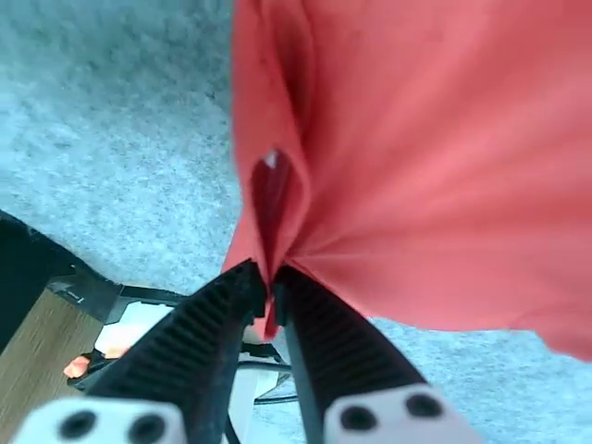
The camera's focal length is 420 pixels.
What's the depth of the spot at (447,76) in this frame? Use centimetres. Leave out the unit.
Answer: 11.7
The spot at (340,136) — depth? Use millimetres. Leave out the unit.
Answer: 134
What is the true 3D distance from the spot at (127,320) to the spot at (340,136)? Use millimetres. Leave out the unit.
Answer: 173
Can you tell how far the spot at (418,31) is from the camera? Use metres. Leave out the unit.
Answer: 0.111
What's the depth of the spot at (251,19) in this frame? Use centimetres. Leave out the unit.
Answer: 11.3
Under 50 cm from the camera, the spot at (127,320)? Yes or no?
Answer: yes
